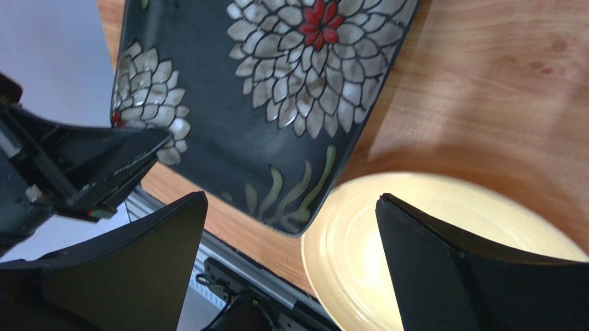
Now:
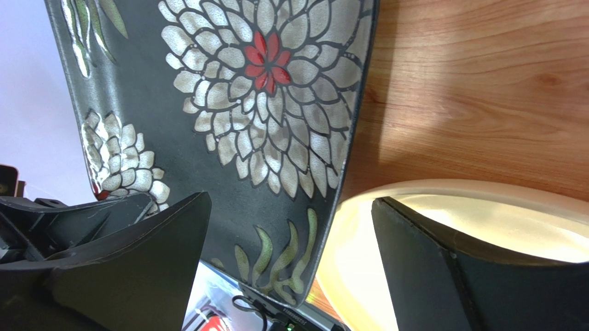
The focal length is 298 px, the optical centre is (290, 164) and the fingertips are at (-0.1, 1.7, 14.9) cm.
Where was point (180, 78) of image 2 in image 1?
[235, 26]
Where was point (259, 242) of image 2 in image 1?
[271, 180]
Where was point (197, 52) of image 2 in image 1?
[260, 6]
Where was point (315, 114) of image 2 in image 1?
[352, 67]
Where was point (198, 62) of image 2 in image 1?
[257, 15]
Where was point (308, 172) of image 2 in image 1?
[335, 115]
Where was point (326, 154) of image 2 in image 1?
[356, 98]
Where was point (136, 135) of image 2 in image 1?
[171, 72]
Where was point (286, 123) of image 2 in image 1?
[325, 74]
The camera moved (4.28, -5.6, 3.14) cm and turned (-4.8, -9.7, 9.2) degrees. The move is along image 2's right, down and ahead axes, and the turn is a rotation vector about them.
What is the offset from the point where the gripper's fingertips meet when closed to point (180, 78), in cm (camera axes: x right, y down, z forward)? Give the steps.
Match in image 1: (235, 26)
Lens distortion: small
Without the rotation = (235, 26) rotated by (4.8, 9.7, -9.2) degrees = (261, 5)
Parallax in x = 261 - 180 = 81 px
Pixels from centre = 261 - 290 = -29 px
Depth = (focal length × move right - pixels from centre × move ahead) / parallax = (298 × 4.28 - (-29) × 3.14) / 81 = (1275.44 - (-91.06)) / 81 = 1366.5 / 81 = 16.9 cm
Right of the camera = (x - centre x) × depth / focal length = (180 - 290) × 16.9 / 298 = -6.2 cm
Down from the camera = (y - centre y) × depth / focal length = (78 - 164) × 16.9 / 298 = -4.9 cm
From the fingertips = (right, down, depth) - fingertips = (-6.2, -4.9, 16.9) - (-0.1, 1.7, 14.9) = (-6.1, -6.6, 2.0) cm
If I closed now, would that point be between the fingertips? no
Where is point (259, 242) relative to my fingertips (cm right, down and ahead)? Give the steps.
Match in image 1: (271, 180)
Lens distortion: small
Without the rotation = (271, 180) rotated by (4.8, 9.7, -9.2) degrees = (322, 154)
Parallax in y = 154 - 242 = -88 px
Pixels from centre = 154 - 164 = -10 px
Depth = (focal length × move down - pixels from centre × move ahead) / parallax = (298 × (-5.6) - (-10) × 3.14) / (-88) = (-1668.8 - (-31.4)) / (-88) = -1637.4 / (-88) = 18.6 cm
Right of the camera = (x - centre x) × depth / focal length = (259 - 290) × 18.6 / 298 = -1.9 cm
Down from the camera = (y - centre y) × depth / focal length = (242 - 164) × 18.6 / 298 = 4.9 cm
From the fingertips = (right, down, depth) - fingertips = (-1.9, 4.9, 18.6) - (-0.1, 1.7, 14.9) = (-1.8, 3.2, 3.7) cm
If I closed now, would that point be between the fingertips? no
